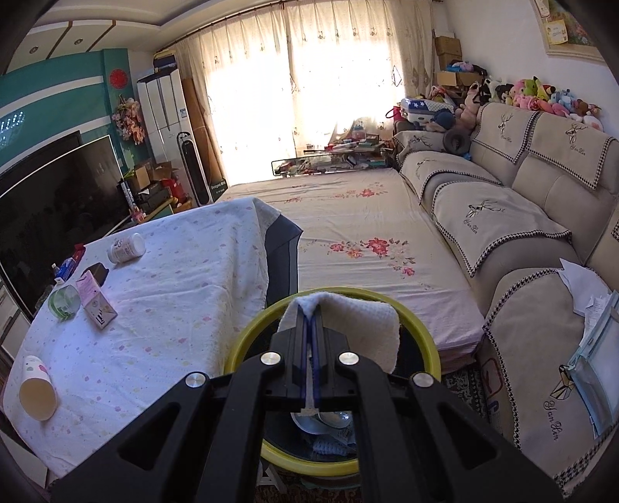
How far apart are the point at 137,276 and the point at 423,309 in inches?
35.01

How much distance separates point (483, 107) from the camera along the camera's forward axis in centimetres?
124.6

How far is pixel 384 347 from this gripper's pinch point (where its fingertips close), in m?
0.050

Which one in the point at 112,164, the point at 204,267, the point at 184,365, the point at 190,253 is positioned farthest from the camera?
the point at 112,164

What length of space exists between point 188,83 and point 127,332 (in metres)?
3.088

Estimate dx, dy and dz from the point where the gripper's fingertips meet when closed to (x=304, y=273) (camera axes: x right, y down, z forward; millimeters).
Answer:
(-17, 57, 970)

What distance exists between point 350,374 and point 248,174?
9.983 feet

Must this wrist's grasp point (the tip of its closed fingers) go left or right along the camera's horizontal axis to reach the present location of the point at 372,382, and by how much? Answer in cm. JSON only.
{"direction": "right", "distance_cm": 1.9}

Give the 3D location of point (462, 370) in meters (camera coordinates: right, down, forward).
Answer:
(0.619, 0.471, 0.722)

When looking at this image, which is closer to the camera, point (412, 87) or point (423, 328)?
point (423, 328)

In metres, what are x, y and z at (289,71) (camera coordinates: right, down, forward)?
(-0.203, -2.033, 2.075)

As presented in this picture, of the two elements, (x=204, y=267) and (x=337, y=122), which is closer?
(x=204, y=267)

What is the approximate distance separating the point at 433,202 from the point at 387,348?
4.103 feet

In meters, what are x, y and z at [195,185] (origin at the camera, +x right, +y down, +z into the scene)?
(-1.251, -0.759, 2.360)

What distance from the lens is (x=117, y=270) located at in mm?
371

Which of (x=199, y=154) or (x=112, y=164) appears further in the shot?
(x=199, y=154)

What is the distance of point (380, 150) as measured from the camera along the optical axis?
2.244 m

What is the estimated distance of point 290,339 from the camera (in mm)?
92

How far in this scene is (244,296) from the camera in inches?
13.45

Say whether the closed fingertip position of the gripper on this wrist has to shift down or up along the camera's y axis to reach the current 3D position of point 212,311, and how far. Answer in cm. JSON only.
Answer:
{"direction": "down", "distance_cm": 3.0}

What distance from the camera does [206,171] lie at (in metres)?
2.536

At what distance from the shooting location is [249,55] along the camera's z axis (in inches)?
76.89

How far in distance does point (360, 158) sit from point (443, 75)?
1.338 m

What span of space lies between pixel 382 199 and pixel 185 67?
2.778 meters

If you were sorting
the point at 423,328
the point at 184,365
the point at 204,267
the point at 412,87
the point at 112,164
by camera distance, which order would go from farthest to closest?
the point at 412,87
the point at 112,164
the point at 204,267
the point at 423,328
the point at 184,365

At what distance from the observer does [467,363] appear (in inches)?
27.38

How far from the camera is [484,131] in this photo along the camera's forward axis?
49.43 inches
